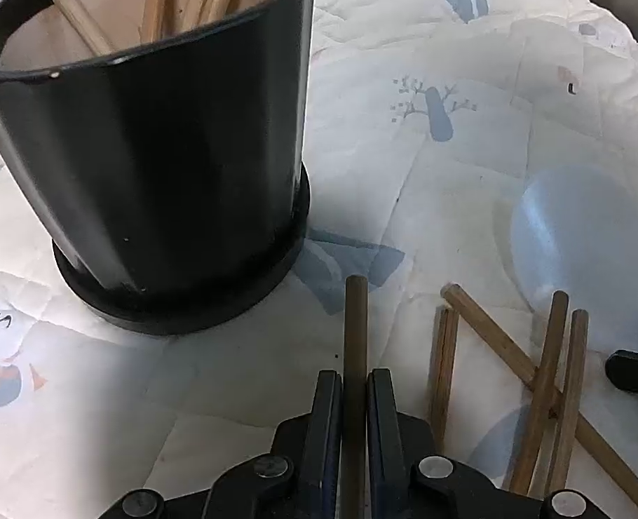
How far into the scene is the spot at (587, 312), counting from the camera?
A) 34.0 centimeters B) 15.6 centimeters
B
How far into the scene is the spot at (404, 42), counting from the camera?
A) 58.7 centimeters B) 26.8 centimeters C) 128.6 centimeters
B
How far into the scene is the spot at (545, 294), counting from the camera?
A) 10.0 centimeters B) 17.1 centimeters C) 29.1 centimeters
B
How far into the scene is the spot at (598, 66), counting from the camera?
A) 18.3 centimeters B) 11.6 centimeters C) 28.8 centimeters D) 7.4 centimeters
C
